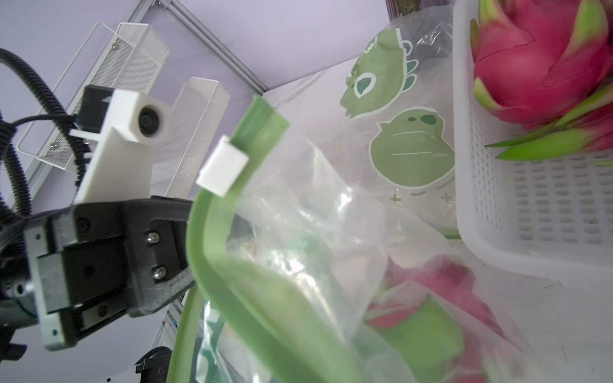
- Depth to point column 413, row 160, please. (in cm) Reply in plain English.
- Maybe 29.1 centimetres.
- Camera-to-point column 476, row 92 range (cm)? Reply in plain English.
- I'd estimate 24.5 centimetres.
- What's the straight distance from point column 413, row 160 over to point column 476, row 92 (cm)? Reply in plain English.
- Roughly 9.1 centimetres.
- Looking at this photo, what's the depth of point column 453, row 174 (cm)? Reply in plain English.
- About 28.5 centimetres.
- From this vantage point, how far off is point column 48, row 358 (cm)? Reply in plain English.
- It's roughly 54.0 centimetres from the lens.
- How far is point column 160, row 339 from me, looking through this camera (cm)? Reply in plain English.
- Somewhere near 67.1 centimetres.
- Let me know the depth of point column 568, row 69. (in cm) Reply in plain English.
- I'd estimate 20.2 centimetres.
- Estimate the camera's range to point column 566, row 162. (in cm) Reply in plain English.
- About 25.6 centimetres from the camera.
